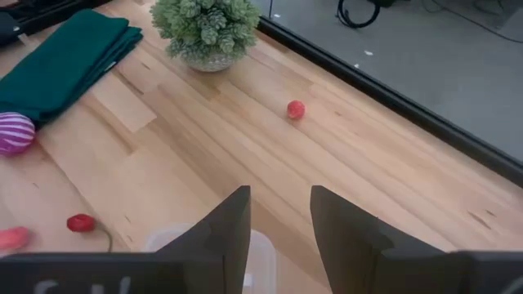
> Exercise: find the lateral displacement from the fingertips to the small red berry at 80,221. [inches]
7.9in left to line up with the small red berry at 80,221.
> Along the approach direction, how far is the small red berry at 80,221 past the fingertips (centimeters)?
Something like 13.9cm.
